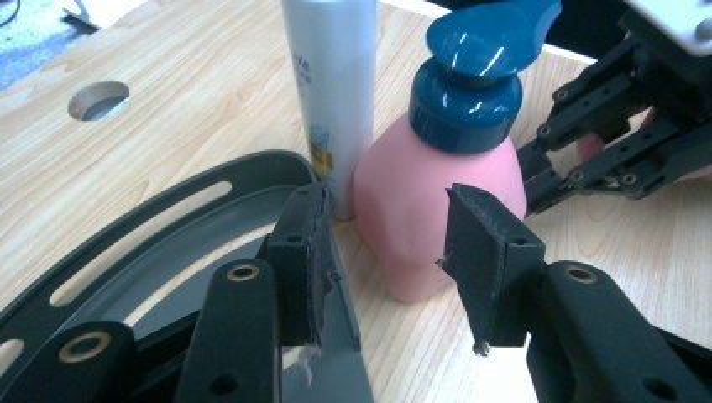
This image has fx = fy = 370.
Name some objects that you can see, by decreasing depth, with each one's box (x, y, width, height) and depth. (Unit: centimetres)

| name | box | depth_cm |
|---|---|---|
| dark gray plastic tray | [0, 151, 373, 250] | 24.4 |
| white cylindrical bottle | [282, 0, 96, 220] | 13.3 |
| pink pump bottle | [354, 0, 207, 302] | 11.5 |

